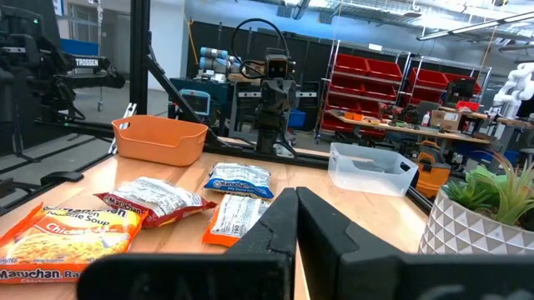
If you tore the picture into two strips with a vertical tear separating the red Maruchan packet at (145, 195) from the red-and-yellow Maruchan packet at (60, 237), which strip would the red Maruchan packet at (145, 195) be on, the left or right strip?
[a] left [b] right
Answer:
b
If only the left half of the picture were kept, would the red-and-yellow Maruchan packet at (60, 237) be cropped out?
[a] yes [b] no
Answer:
b
